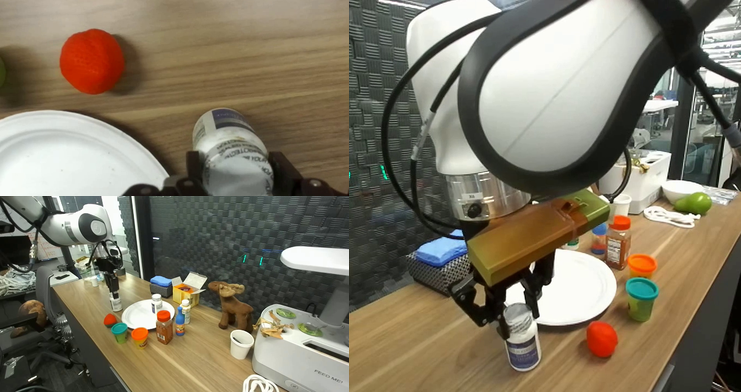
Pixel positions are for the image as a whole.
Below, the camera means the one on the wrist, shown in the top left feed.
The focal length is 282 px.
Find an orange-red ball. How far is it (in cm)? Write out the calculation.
Position in the image: (92, 61)
Endpoints: (60, 70), (123, 53)
Span in pixels = √((123 - 60)² + (70 - 53)²) = 65 px
True span ≈ 4.4 cm
Depth = focal length × true span / span in pixels = 282 × 4.4 / 65 = 19.1 cm
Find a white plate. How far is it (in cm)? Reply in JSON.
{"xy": [51, 175], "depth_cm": 26.1}
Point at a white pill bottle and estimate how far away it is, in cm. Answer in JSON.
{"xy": [227, 130], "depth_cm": 17.1}
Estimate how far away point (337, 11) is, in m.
0.20
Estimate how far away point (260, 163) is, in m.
0.15
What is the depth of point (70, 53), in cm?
18.7
